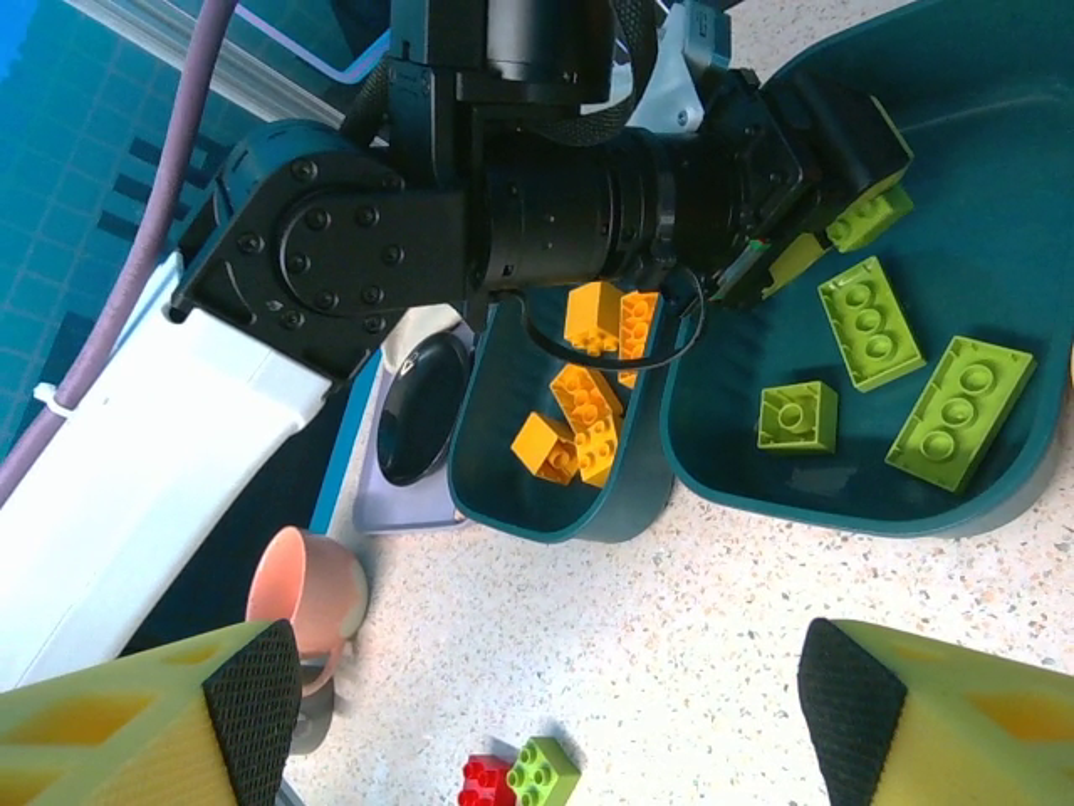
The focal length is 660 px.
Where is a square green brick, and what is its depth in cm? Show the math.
Location: (799, 412)
Edge pixels: (759, 417), (836, 417)
Size in the image = 836 - 759 = 77 px
Actual size ≈ 3.7 cm
Distance = focal length * actual size / size in the image = 660 * 3.7 / 77 = 31.7 cm
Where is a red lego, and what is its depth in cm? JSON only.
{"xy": [479, 771], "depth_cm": 41.0}
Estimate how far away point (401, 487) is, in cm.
61.9
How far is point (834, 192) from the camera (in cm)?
24.7
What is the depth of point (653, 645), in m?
0.370
